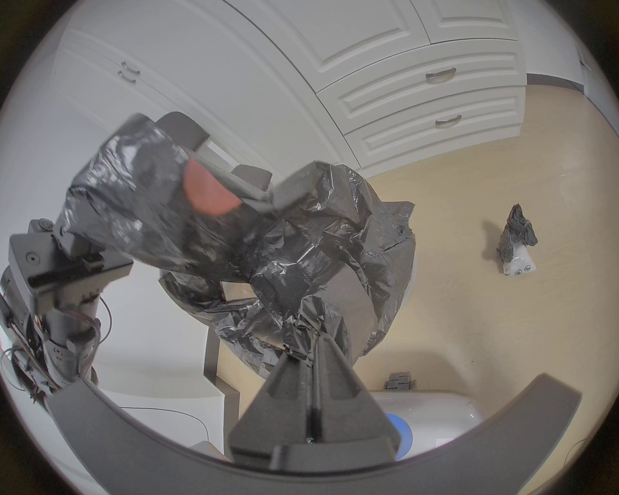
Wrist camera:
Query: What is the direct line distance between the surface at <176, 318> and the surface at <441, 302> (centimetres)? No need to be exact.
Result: 122 centimeters
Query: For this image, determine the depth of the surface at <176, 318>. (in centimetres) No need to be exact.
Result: 75 centimeters
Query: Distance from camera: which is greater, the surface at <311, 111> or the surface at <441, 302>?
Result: The surface at <311, 111>
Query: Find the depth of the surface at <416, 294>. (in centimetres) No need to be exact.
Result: 45 centimeters
